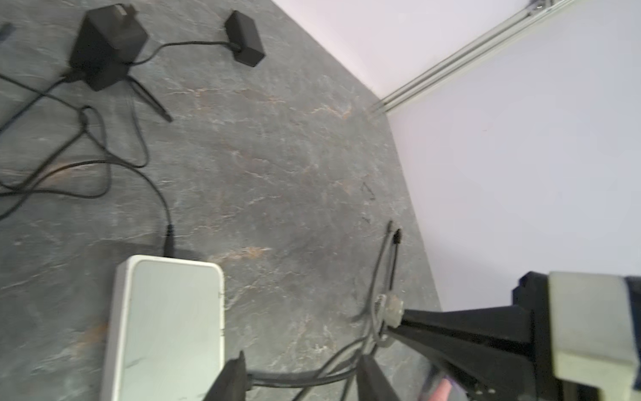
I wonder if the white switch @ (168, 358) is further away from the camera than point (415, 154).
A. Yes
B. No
B. No
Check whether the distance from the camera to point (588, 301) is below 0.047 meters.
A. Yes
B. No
B. No
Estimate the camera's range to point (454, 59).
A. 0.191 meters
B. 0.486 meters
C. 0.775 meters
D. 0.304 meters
C. 0.775 meters
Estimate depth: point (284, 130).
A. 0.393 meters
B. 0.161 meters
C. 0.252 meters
A. 0.393 meters
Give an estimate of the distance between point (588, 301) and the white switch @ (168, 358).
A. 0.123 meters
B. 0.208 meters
B. 0.208 meters
